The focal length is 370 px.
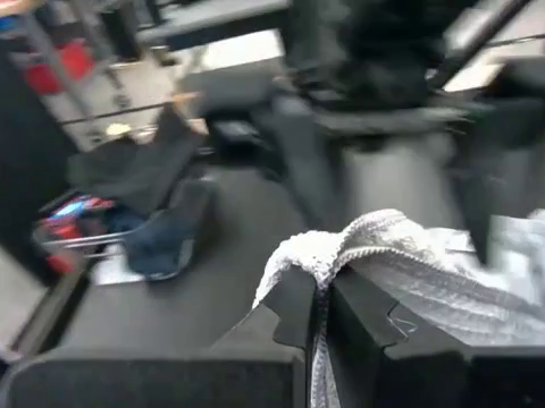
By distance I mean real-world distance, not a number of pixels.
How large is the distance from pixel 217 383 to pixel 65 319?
55.4cm

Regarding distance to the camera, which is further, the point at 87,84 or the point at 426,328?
the point at 87,84

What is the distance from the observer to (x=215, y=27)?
0.937 m

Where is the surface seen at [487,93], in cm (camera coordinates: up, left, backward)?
(5.7, -11.1, -18.4)

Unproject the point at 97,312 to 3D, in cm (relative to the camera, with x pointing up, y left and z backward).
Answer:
(-14.5, 23.4, -49.4)

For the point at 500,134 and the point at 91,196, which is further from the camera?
the point at 91,196

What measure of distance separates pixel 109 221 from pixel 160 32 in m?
0.637

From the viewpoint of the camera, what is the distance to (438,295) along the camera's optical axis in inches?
5.27

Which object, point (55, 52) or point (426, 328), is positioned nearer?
point (426, 328)

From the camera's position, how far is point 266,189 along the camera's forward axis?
0.589 m

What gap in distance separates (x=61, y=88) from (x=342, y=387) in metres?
3.193

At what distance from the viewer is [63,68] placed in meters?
2.667

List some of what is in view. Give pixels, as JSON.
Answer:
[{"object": "white towel", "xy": [344, 255]}]

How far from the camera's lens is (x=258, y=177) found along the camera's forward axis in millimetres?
617

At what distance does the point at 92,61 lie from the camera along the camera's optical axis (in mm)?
3050

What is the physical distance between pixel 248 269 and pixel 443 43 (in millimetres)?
365

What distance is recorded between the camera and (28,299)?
1.806m

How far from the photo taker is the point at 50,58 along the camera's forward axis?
257.6 centimetres
